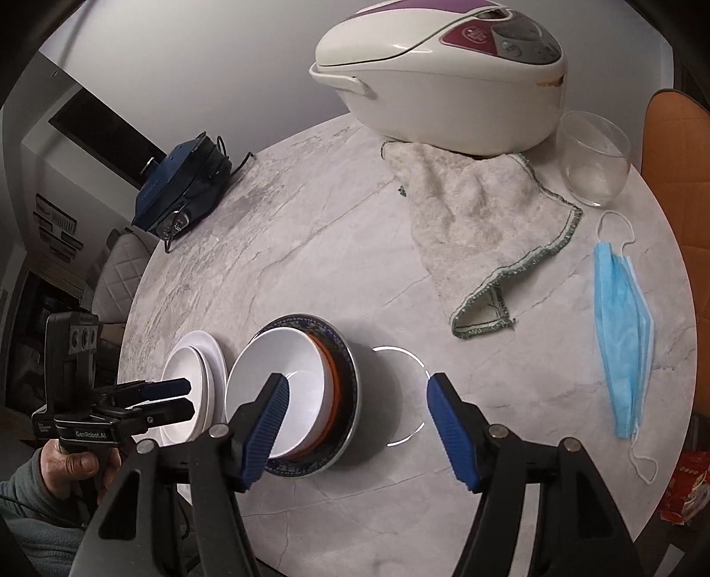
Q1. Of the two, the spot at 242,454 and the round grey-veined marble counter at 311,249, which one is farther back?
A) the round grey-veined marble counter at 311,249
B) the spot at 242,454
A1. A)

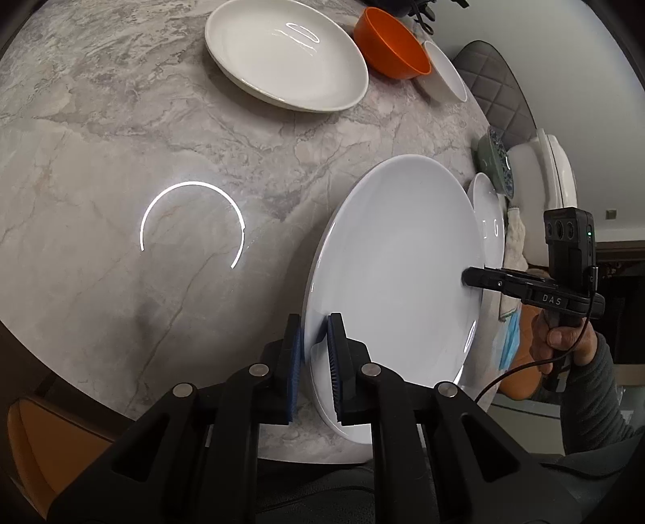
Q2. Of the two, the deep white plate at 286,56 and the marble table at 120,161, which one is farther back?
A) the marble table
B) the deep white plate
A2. B)

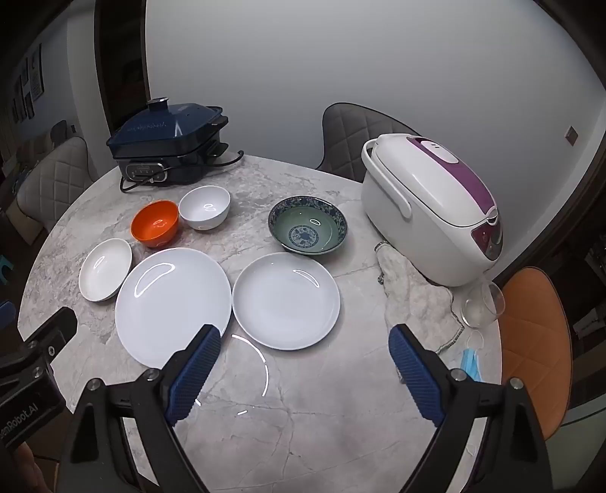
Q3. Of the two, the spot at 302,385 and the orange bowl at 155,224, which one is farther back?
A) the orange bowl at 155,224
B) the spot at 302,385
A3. A)

